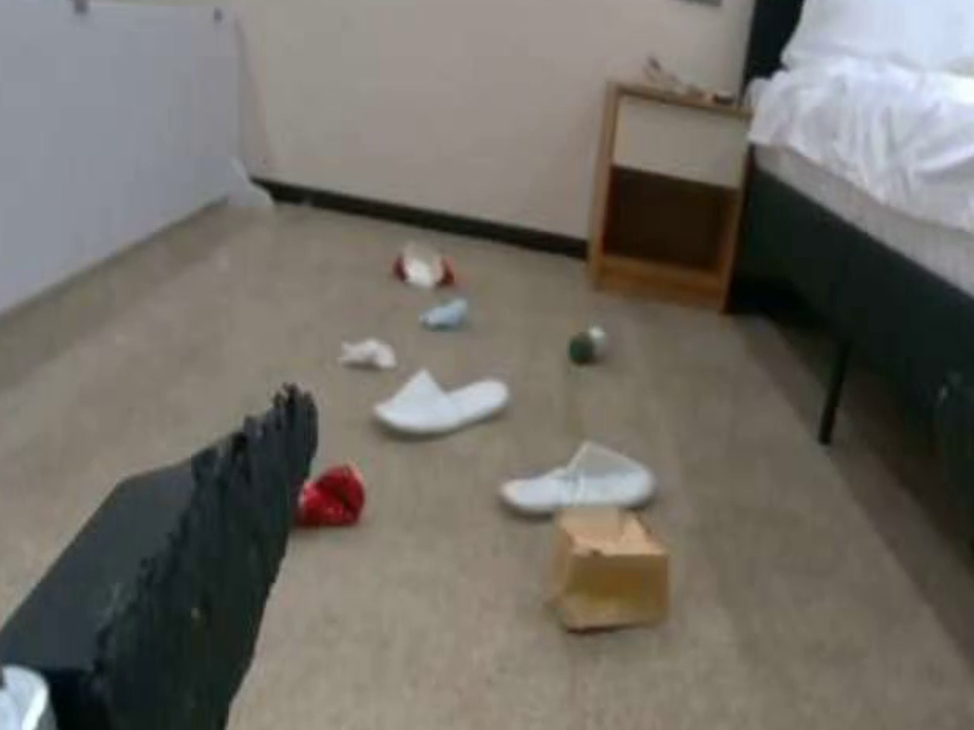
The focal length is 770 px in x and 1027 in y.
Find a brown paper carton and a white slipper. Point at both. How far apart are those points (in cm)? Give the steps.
Brown paper carton: at (611, 581), depth ~ 93.8 cm
White slipper: at (423, 409), depth ~ 129.6 cm
Difference across the image ~ 33.9 cm
Depth difference = 129.6 - 93.8 = 35.8 cm
Distance = sqrt(difference across the image**2 + depth difference**2) = sqrt(33.9**2 + 35.8**2) = 49.3 cm
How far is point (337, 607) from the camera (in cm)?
89.6
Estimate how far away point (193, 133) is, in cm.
205.0
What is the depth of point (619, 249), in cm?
227.5
